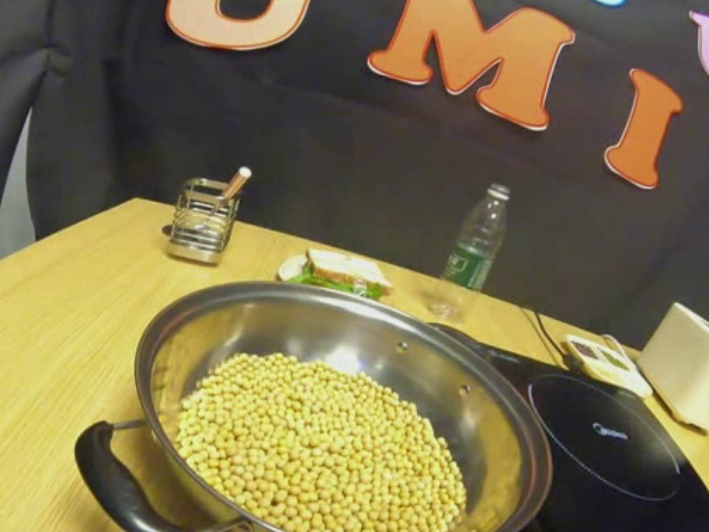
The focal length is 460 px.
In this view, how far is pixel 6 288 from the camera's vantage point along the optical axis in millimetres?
354

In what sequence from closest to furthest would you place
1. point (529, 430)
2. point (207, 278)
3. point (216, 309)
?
point (529, 430) < point (216, 309) < point (207, 278)

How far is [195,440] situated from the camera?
0.245m

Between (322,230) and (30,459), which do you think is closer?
(30,459)

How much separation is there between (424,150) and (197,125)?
1.425 feet

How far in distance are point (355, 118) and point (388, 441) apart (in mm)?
672

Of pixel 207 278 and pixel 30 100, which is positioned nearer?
pixel 207 278

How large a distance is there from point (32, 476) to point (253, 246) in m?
0.540

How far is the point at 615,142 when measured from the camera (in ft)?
2.591

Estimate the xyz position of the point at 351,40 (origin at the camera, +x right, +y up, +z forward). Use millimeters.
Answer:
(18, 478, 738)

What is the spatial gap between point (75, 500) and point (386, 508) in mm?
192

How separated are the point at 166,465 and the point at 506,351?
1.170 ft

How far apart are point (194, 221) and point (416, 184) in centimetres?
45.8

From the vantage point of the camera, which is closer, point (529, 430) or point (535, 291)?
point (529, 430)

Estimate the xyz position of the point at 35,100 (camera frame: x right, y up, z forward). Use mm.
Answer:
(-619, 431, 702)

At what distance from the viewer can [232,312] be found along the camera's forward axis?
0.334 meters

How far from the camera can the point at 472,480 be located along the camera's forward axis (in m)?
0.277

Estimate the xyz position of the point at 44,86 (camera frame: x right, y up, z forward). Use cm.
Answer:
(-60.0, 46.5, 70.1)

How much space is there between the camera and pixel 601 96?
75.7 centimetres

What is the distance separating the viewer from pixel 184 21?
716 mm

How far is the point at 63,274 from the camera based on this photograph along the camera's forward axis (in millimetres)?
422

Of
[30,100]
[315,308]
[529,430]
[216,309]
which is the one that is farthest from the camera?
[30,100]

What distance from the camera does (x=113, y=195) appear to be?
0.858 m
